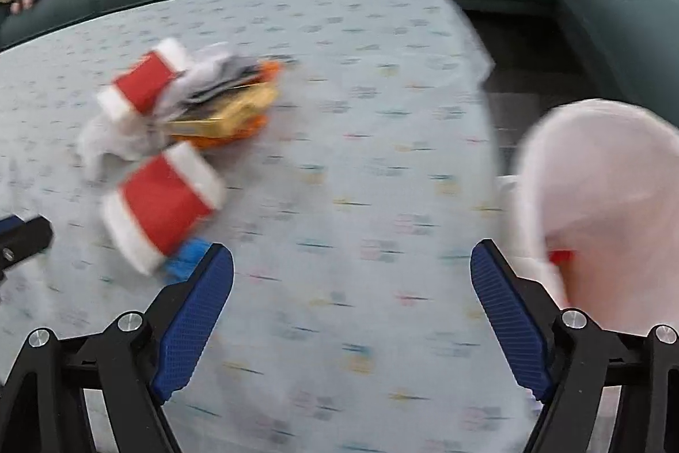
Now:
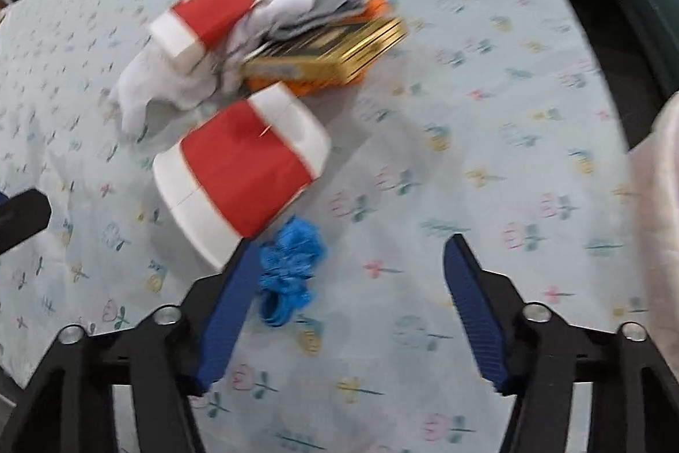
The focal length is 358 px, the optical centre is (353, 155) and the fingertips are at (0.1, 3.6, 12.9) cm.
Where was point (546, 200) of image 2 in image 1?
[405, 219]
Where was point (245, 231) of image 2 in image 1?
[165, 252]
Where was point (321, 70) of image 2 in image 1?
[209, 129]
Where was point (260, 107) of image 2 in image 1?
[170, 158]
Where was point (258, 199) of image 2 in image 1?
[171, 227]
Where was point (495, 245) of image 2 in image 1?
[353, 259]
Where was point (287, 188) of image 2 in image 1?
[189, 218]
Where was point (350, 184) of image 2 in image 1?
[243, 214]
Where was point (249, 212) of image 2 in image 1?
[166, 237]
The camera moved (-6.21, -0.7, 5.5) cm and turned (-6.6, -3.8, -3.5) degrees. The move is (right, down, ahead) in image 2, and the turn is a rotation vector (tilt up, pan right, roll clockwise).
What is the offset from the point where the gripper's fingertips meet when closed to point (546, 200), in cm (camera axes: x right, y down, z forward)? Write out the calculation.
In image 1: (405, 219)
Lens distortion: too large to triangulate
Depth: about 18.4 cm
Right of the camera: about 11.1 cm
Down from the camera: about 2.6 cm
From the fingertips = (right, down, depth) - fingertips = (11.1, 2.6, 18.4) - (0.1, 3.6, 12.9) = (11.0, -1.0, 5.5) cm
Between the fingers? no
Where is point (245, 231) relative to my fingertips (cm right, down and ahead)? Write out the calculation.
In image 1: (165, 252)
Lens distortion: too large to triangulate
Depth: about 16.2 cm
Right of the camera: about -5.2 cm
Down from the camera: about 3.6 cm
From the fingertips = (right, down, depth) - fingertips = (-5.2, 3.6, 16.2) - (0.1, 3.6, 12.9) = (-5.3, 0.0, 3.3) cm
Between the fingers? no
